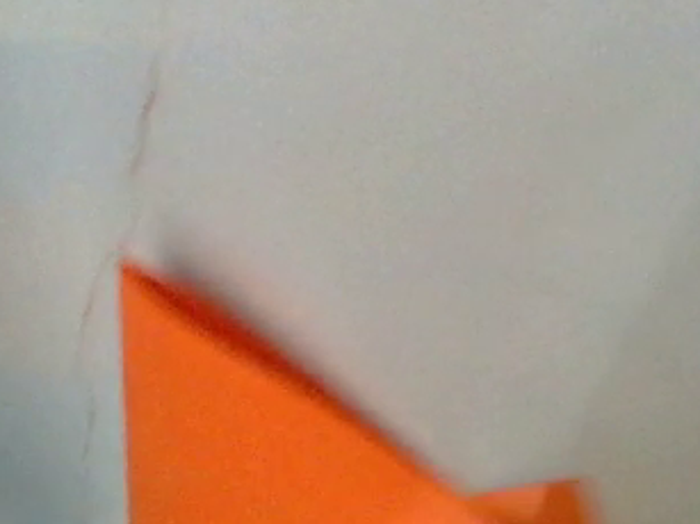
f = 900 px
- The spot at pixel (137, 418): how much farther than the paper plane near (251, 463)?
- 0.9 inches
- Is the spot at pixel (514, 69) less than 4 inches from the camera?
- Yes
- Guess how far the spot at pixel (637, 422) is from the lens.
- 2.8 inches
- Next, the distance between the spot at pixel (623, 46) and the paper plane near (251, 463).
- 2.9 inches
